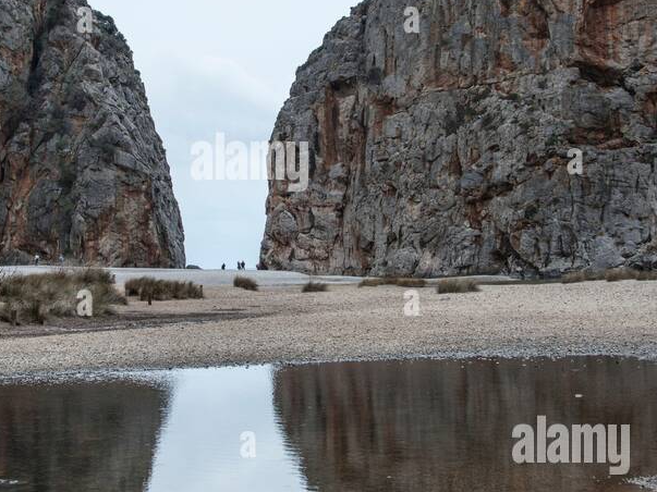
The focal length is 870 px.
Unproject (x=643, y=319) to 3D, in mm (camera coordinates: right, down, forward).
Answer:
(7247, 1683, 21144)

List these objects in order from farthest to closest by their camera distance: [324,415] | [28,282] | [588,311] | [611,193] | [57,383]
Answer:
1. [611,193]
2. [28,282]
3. [588,311]
4. [57,383]
5. [324,415]

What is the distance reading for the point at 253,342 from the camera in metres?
19.7

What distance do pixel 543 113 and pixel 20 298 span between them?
128 feet

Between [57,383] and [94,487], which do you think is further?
[57,383]

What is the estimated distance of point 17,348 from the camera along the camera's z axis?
58.7 feet

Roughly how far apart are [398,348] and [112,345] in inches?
239

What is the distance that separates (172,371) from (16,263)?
65963 millimetres

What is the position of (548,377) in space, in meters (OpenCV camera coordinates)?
(3.40, 2.04, 14.13)

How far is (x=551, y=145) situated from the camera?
55281 mm

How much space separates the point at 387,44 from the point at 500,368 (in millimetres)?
58149

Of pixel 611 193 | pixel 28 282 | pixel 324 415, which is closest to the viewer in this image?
pixel 324 415

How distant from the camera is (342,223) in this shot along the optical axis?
7766 cm

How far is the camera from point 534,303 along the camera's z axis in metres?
26.8

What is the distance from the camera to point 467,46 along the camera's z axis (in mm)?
62310

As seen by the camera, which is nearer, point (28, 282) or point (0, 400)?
point (0, 400)

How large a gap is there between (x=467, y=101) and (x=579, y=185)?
11.4 m

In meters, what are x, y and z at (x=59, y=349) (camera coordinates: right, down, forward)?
(-5.61, 2.16, 17.85)

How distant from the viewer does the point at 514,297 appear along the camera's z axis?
2987cm

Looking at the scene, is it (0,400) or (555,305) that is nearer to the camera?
(0,400)

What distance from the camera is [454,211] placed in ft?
202

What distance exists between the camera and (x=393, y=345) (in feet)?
61.0

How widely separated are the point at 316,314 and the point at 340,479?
1891 cm
